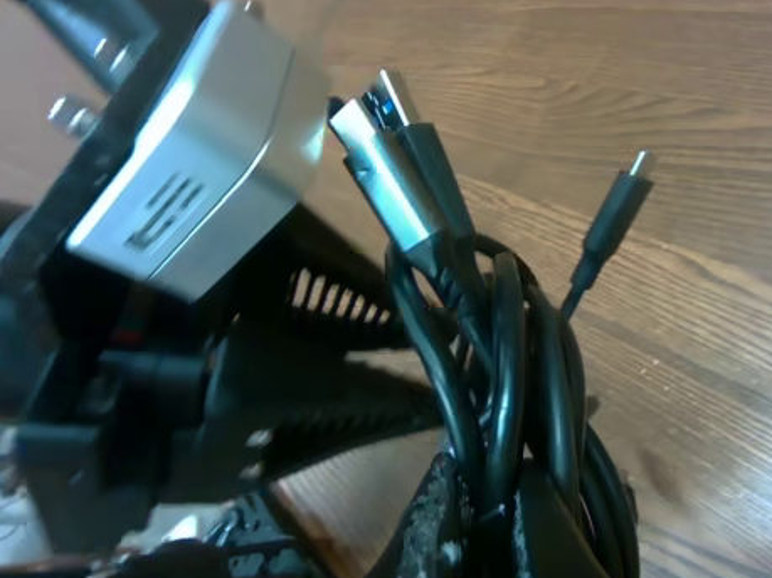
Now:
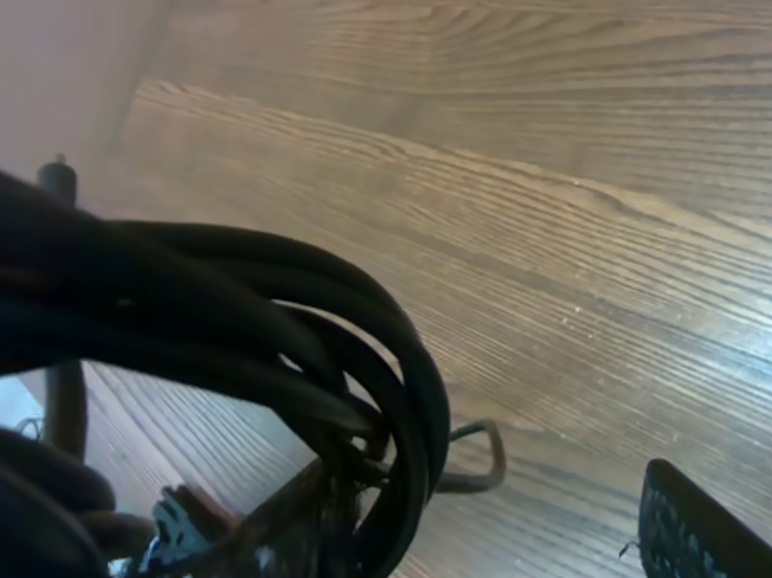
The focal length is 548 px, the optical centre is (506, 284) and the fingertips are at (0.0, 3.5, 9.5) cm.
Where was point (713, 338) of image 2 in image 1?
out of view
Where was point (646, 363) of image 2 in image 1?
[719, 420]
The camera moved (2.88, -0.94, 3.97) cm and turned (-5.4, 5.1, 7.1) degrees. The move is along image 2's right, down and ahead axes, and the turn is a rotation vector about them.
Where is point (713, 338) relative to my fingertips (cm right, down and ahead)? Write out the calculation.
Match in image 1: out of view, so can't triangulate
Depth ≈ 31.3 cm
Right of the camera = (x - centre x) × depth / focal length = (713 - 506) × 31.3 / 548 = 11.8 cm
Down from the camera = (y - centre y) × depth / focal length = (338 - 284) × 31.3 / 548 = 3.1 cm
Offset = (right, down, depth) - fingertips = (11.8, 3.1, 31.3) - (0.0, 3.5, 9.5) = (11.8, -0.4, 21.8) cm
Would the fingertips close on that exact spot? no
